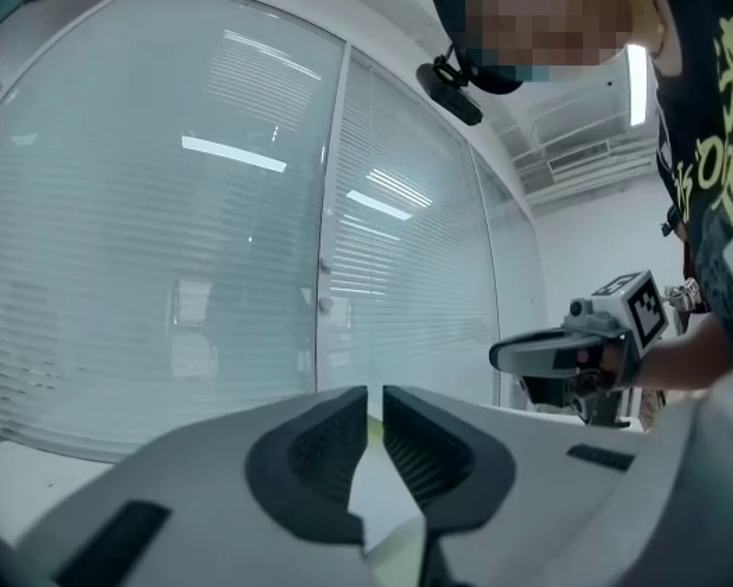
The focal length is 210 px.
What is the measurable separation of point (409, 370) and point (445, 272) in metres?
0.40

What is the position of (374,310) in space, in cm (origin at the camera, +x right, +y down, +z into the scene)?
(2.0, 4.4, 54.9)

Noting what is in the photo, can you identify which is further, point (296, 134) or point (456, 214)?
point (456, 214)

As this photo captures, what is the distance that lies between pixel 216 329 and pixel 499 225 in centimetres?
163.4

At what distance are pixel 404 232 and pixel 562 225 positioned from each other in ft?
9.27

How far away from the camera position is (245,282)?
377 millimetres

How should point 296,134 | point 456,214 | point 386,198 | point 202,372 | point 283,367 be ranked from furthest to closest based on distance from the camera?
point 456,214, point 386,198, point 296,134, point 283,367, point 202,372

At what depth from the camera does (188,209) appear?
1.043 ft

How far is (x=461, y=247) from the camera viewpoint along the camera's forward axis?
89.5 centimetres

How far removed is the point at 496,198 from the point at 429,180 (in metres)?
0.92

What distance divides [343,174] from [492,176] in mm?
1512

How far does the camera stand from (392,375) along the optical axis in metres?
0.55

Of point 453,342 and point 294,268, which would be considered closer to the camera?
point 294,268

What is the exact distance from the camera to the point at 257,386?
1.195 feet

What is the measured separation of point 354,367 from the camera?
19.40 inches

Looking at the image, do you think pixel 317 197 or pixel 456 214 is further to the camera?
pixel 456 214

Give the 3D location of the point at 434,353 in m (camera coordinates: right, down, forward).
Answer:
(0.223, 0.201, 0.666)

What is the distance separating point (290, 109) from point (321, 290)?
21.04 inches

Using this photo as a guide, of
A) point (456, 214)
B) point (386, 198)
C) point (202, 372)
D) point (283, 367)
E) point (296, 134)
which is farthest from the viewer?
point (456, 214)

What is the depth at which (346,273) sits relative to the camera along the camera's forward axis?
51.4 centimetres

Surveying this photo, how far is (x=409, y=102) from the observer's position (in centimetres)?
87.8

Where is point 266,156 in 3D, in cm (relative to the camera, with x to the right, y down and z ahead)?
(-24.1, -32.2, 42.0)

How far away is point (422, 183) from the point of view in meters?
0.79
